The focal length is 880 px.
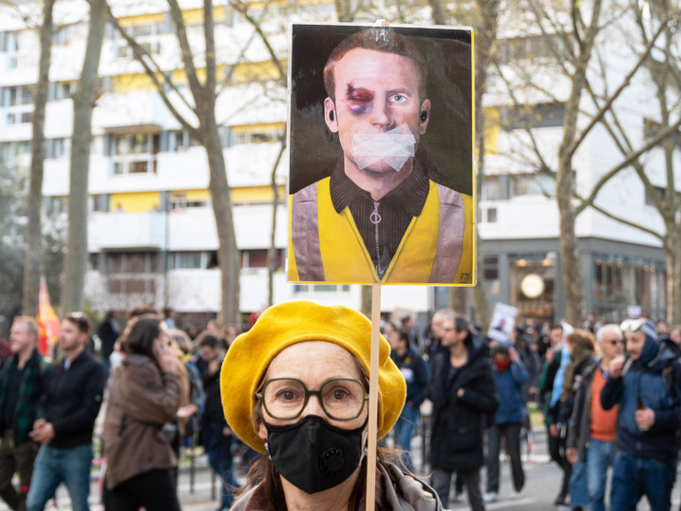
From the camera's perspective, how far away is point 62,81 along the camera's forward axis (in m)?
46.2

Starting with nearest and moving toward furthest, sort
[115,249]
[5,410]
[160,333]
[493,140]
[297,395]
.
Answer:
1. [297,395]
2. [160,333]
3. [5,410]
4. [493,140]
5. [115,249]

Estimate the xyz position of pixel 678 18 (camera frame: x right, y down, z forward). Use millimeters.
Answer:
(6254, -4384, 16398)

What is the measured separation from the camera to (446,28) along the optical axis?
239cm

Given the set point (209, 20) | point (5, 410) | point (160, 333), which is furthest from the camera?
point (209, 20)

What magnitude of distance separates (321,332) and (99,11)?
13.2 meters

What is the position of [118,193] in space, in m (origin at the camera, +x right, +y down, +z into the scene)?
(-12.19, -3.41, 48.18)

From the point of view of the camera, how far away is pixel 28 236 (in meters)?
14.8

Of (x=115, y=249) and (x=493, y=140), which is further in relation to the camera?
(x=115, y=249)

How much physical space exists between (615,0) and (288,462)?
67.7 ft

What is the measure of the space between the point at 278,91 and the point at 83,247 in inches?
413

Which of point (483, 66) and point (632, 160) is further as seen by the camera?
point (632, 160)

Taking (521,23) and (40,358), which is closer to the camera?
(40,358)

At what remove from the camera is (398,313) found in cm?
1688

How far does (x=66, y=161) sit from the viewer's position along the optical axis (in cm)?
4849

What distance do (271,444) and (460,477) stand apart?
8297 millimetres

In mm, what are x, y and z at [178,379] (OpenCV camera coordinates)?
(-1220, 931, 6609)

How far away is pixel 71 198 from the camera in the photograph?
14.0 metres

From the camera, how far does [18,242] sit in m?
40.5

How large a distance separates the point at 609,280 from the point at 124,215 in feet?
80.2

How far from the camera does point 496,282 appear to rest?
1553 inches

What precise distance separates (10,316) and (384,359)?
1668 cm

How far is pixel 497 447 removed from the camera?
410 inches
